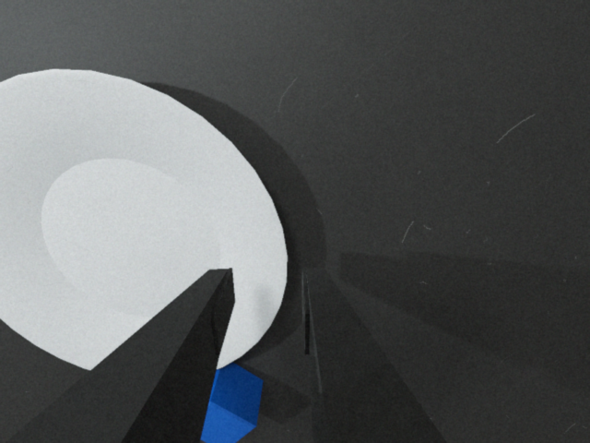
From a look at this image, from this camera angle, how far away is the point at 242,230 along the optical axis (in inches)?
5.83

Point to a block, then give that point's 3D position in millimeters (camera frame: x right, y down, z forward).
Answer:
[232,405], at (-37, 110, 176)

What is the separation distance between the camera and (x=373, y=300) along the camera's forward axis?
177mm

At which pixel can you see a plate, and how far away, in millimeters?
(123, 215), 155 millimeters

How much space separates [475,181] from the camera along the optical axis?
0.15 metres

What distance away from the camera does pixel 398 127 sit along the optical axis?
0.451ft

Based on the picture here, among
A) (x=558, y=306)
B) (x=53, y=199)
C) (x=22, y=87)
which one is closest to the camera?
(x=22, y=87)

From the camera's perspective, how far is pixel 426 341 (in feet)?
0.62

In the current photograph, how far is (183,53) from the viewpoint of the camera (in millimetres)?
128

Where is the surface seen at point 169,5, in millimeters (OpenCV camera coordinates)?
(-52, -89, 121)

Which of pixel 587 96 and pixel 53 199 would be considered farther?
pixel 53 199

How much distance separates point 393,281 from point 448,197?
2.22 inches

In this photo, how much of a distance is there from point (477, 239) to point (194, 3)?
176mm

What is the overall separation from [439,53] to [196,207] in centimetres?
13.2

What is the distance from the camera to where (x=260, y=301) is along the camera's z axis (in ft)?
0.53

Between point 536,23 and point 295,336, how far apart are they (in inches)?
7.73

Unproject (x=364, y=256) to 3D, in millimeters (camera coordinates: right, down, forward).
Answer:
(39, 19, 165)

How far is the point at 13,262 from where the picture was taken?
16.1cm

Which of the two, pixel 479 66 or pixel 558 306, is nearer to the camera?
pixel 479 66
